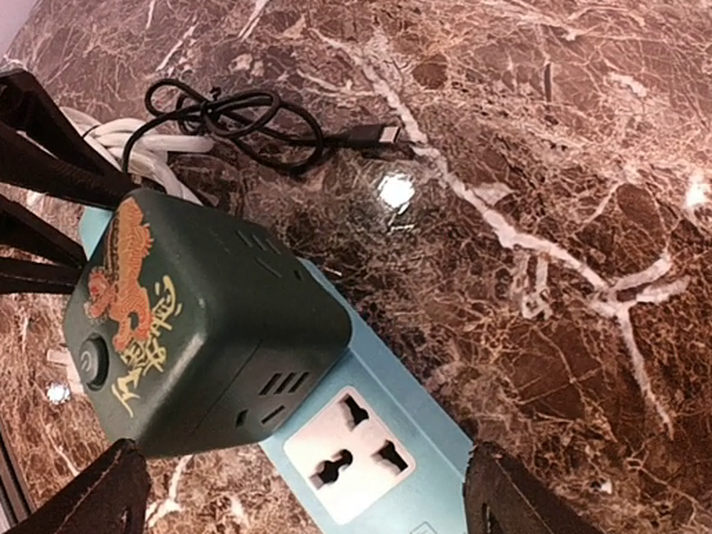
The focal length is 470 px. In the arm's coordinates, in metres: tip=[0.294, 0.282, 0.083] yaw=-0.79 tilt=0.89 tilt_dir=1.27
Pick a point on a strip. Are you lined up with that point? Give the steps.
Strip: pixel (362, 450)
Going straight down, the gripper lands at: (383, 444)
Error right in the picture ≈ -0.007 m
Error up in the picture ≈ -0.003 m
Picture right, in the arm's axes = (cos(yaw), sin(yaw)) = (cos(-0.79), sin(-0.79)) = (0.704, -0.710)
Picture up, in the arm's axes = (-sin(yaw), cos(yaw)) = (0.710, 0.704)
Move = error right * picture right + error up * picture up = -0.007 * (0.704, -0.710) + (-0.003) * (0.710, 0.704) = (-0.007, 0.003) m
Target = tip + move = (0.294, 0.282) + (-0.007, 0.003) = (0.287, 0.285) m
Length of the move = sqrt((-0.007)^2 + 0.003^2) = 0.008 m
Lined up (within 0.02 m)? 0.008 < 0.02, so yes
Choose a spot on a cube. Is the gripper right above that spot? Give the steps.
Cube: pixel (202, 318)
Going straight down, the gripper lands at: (383, 444)
Error right in the picture ≈ -0.014 m
Error up in the picture ≈ 0.032 m
Picture right, in the arm's axes = (cos(yaw), sin(yaw)) = (cos(-0.79), sin(-0.79)) = (0.704, -0.710)
Picture up, in the arm's axes = (-sin(yaw), cos(yaw)) = (0.710, 0.704)
Move = error right * picture right + error up * picture up = -0.014 * (0.704, -0.710) + 0.032 * (0.710, 0.704) = (0.013, 0.032) m
Target = tip + move = (0.294, 0.282) + (0.013, 0.032) = (0.307, 0.314) m
Length of the move = sqrt(0.013^2 + 0.032^2) = 0.035 m
Lined up (within 0.02 m)? 0.035 >= 0.02, so no
